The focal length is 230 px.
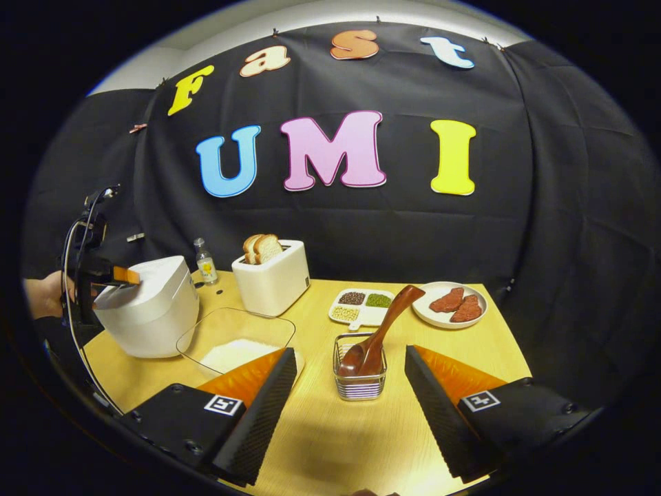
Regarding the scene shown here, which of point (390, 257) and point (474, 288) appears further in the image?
point (390, 257)

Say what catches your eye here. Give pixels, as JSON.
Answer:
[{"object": "worktop", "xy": [347, 428]}]

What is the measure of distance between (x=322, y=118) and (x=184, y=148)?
63.3cm

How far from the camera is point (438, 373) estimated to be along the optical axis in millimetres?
90

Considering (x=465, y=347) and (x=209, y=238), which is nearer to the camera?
(x=465, y=347)

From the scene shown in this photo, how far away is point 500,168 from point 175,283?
109.6 centimetres

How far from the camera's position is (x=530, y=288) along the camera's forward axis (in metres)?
0.59

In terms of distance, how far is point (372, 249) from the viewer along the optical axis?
2.544ft

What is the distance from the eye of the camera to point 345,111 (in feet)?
2.06

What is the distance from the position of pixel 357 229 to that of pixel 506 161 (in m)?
0.66

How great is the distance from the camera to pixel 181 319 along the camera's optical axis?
398 millimetres

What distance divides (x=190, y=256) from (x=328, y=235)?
2.285ft

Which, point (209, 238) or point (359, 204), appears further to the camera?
point (209, 238)

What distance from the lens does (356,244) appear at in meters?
0.78

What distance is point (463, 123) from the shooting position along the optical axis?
22.04 inches

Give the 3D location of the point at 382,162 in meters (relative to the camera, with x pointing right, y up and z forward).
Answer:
(0.169, 0.327, 0.671)

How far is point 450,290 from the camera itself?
56.3 cm

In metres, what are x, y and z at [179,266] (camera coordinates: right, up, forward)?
(-0.400, -0.053, 0.477)
